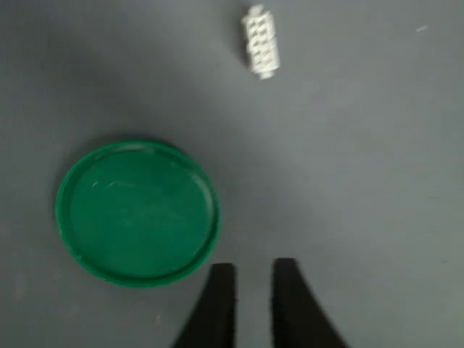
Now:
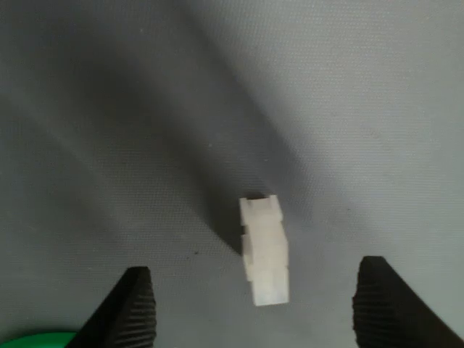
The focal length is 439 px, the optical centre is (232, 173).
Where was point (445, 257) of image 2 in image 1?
[405, 61]
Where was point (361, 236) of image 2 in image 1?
[340, 48]
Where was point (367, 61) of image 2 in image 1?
out of view
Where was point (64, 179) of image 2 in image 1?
[138, 16]
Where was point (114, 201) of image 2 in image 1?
[170, 31]
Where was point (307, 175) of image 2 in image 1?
out of view
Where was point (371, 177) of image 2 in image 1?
out of view
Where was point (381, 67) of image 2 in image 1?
out of view
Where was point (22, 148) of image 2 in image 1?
out of view
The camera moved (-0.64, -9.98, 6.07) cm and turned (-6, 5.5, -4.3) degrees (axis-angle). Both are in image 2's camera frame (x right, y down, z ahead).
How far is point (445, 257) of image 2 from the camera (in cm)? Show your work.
Match in image 1: (405, 61)
Lens distortion: small
Without the rotation = (405, 61) rotated by (6, -5.5, 4.3) degrees = (372, 27)
Shift in y = 27 − 257 = -230 px
Pixels from centre = 27 − 173 = -146 px
Depth = (focal length × move down − pixels from centre × move ahead) / shift = (439 × (-9.98) − (-146) × 6.07) / (-230) = (-4381.22 − (-886.22)) / (-230) = -3495 / (-230) = 15.2 cm
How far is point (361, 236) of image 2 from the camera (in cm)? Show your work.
Match in image 1: (340, 48)
Lens distortion: small
Without the rotation = (340, 48) rotated by (6, -5.5, 4.3) degrees = (310, 7)
Shift in y = 7 − 236 = -229 px
Pixels from centre = 7 − 173 = -166 px
Depth = (focal length × move down − pixels from centre × move ahead) / shift = (439 × (-9.98) − (-166) × 6.07) / (-229) = (-4381.22 − (-1007.62)) / (-229) = -3373.6 / (-229) = 14.7 cm
